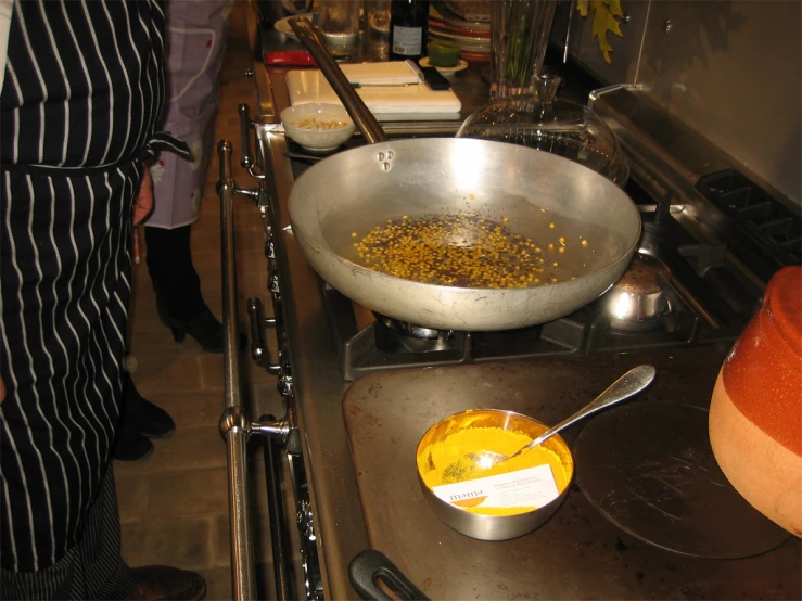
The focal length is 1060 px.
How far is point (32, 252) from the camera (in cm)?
113.4
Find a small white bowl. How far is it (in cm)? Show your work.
Location: (317, 131)
Opposite edges: (281, 120), (354, 130)
Apparent span = sqrt((354 - 281)^2 + (130 - 120)^2) = 74 px
Actual span: about 9.9 cm
Depth = focal length * actual span / apparent span = 1060 * 9.9 / 74 = 141.8 cm
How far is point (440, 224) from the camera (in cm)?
122.0
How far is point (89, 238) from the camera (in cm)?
120.3
